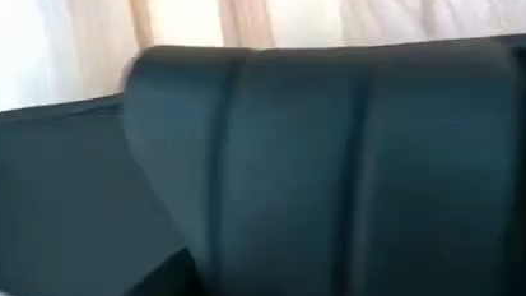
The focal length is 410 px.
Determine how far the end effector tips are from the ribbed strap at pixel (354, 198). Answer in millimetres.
41
